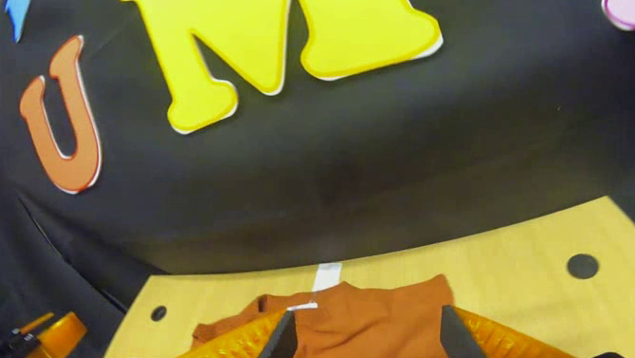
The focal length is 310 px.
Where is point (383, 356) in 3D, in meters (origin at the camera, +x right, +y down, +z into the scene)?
(0.069, 0.241, 0.300)

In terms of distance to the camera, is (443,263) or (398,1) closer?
(398,1)

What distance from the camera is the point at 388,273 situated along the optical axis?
1.491ft

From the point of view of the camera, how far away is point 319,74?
0.331 m

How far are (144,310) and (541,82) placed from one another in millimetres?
927

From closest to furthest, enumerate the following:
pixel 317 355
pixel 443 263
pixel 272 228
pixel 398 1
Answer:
pixel 398 1 < pixel 317 355 < pixel 443 263 < pixel 272 228

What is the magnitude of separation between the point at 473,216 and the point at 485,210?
0.022 m

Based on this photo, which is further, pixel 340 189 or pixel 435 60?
pixel 340 189

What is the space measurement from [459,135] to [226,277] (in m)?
0.545

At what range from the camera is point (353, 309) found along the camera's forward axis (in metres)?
0.400

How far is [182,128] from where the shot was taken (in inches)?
16.13

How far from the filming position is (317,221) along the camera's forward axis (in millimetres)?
480

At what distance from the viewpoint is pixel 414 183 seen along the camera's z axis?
0.414m

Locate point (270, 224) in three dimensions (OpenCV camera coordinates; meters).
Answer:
(-0.079, 0.085, 0.498)

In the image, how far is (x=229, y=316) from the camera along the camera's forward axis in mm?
486

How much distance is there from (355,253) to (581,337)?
38.8 centimetres

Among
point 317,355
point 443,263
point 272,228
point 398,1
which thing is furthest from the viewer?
point 272,228

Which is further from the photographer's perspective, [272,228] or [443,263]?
[272,228]

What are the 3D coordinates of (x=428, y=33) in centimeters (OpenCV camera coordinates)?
(11.5, -18.1, 28.1)

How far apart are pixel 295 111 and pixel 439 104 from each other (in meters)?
0.178

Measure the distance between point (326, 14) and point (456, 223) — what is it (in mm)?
387

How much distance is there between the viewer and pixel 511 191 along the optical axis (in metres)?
0.391

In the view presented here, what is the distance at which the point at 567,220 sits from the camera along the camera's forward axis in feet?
1.201
